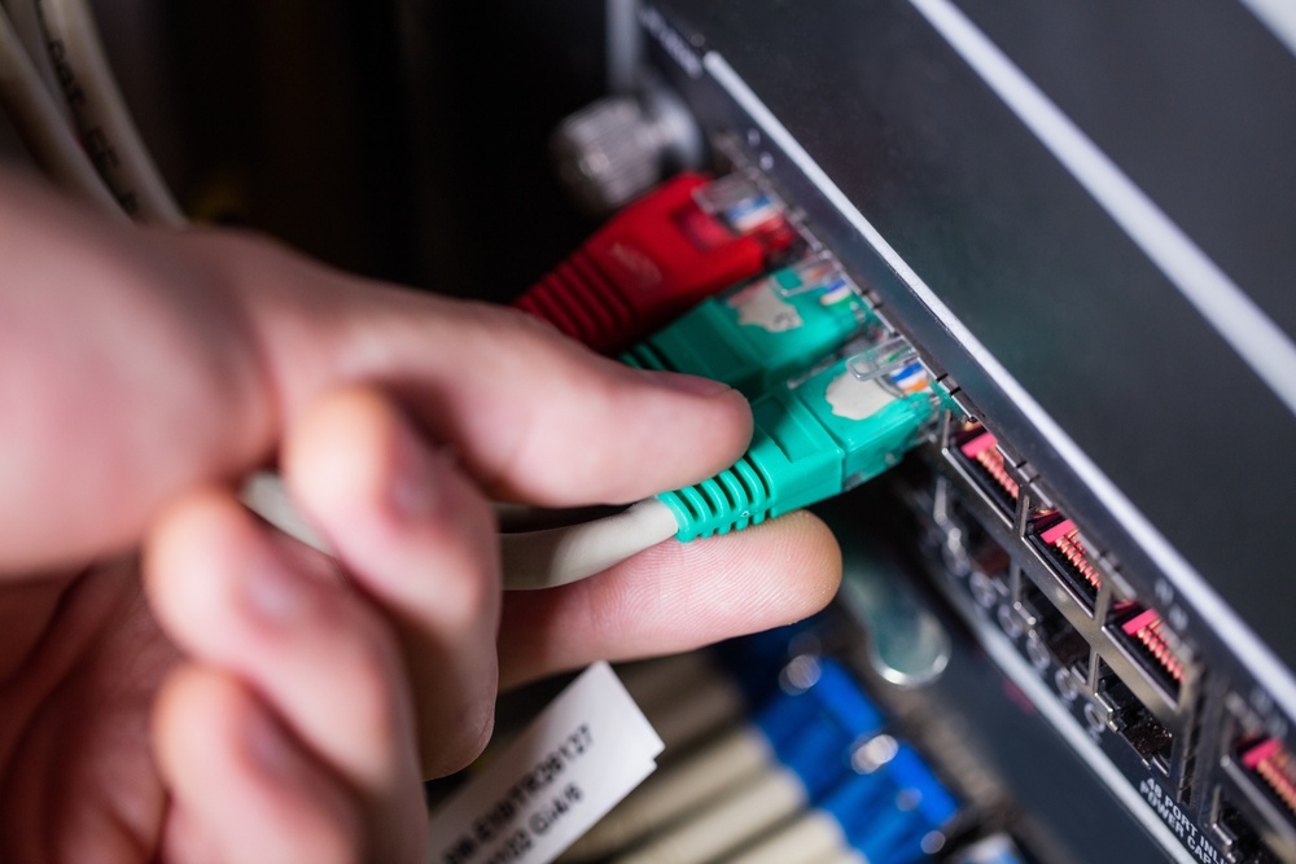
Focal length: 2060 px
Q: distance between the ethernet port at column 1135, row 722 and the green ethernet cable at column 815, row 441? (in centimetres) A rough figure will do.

5

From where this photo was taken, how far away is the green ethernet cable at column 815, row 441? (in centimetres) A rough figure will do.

23

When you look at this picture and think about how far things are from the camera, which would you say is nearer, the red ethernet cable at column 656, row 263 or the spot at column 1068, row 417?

spot at column 1068, row 417

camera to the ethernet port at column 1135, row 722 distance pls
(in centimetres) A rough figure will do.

23

